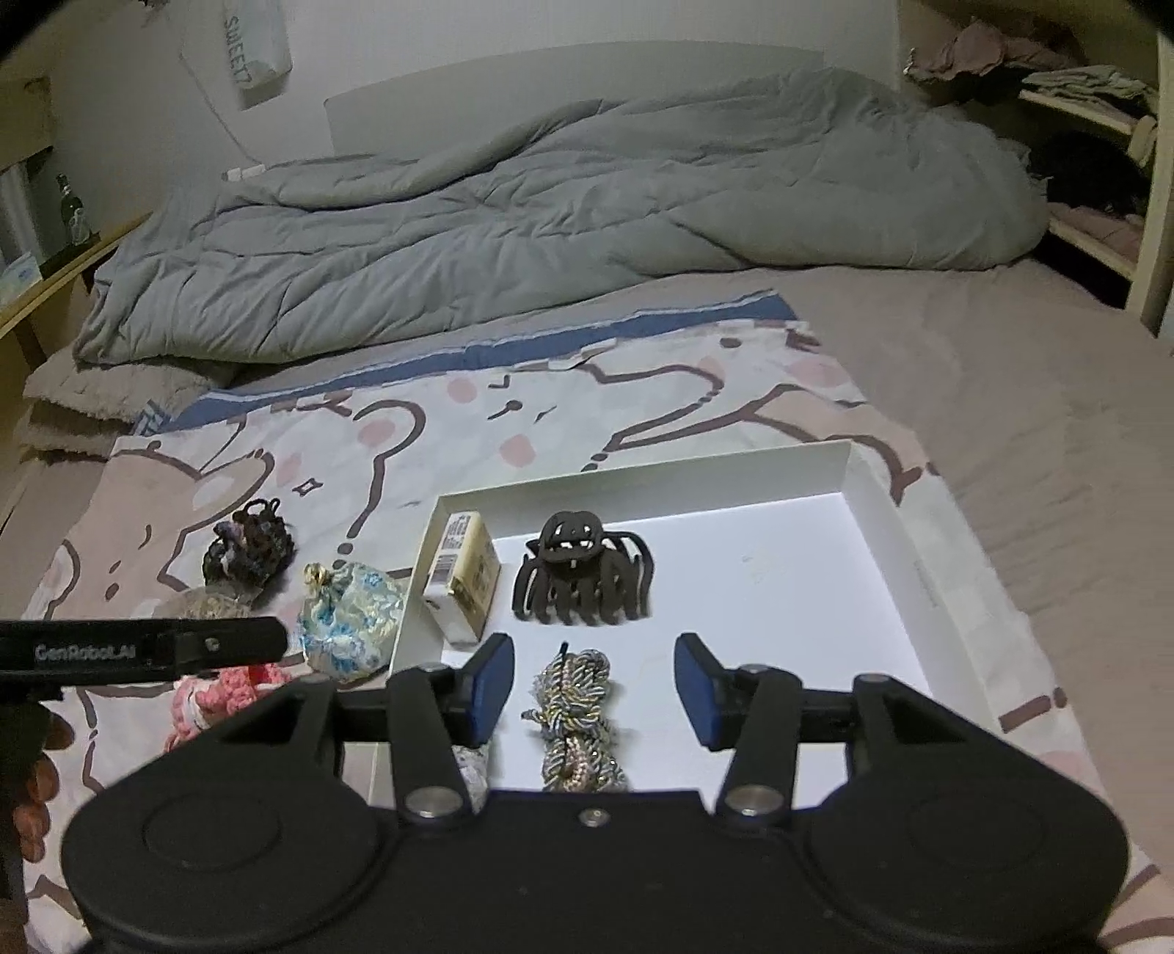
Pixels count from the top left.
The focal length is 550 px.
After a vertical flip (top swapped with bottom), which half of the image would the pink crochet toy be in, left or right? Left.
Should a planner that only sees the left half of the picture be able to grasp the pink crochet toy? Yes.
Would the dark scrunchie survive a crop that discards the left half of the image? No.
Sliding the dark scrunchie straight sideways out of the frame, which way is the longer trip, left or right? Right.
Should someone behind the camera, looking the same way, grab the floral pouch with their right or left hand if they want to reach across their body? Right.
